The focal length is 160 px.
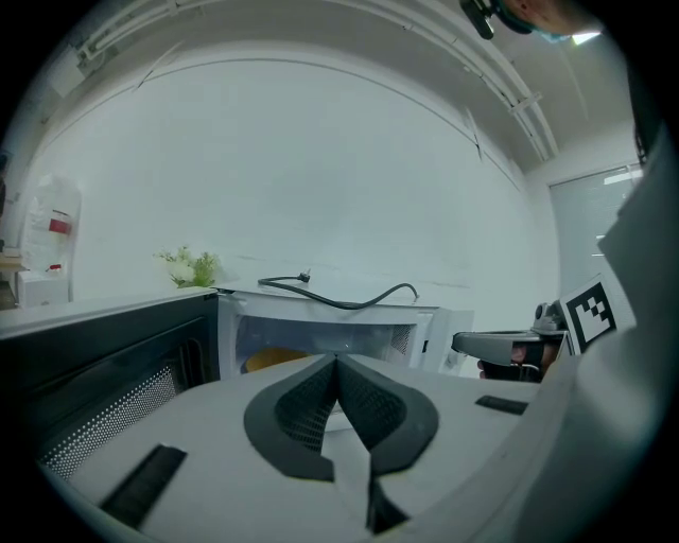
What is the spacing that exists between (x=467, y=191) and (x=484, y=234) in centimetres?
27.5

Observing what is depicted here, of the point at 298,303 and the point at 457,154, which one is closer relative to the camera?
the point at 298,303

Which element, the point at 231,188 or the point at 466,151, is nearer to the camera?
the point at 231,188

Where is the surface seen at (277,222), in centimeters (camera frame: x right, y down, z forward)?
(-20.0, -16.0, 48.4)

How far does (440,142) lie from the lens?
0.683m

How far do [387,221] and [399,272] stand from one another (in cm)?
20.0

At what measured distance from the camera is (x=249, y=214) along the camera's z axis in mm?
461

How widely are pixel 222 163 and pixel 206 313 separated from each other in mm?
588

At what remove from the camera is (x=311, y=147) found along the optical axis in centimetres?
50.8

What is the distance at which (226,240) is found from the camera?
0.443 m

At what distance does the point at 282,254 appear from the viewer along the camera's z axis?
488mm

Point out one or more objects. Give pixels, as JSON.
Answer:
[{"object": "food container", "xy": [271, 360]}]

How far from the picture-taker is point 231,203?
1.459ft

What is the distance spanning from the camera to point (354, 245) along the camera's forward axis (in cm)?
54.8

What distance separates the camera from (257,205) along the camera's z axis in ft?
1.531

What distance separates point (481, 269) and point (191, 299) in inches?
44.15

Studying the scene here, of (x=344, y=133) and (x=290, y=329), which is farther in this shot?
(x=344, y=133)

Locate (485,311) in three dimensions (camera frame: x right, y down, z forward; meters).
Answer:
(0.877, 0.240, 0.753)
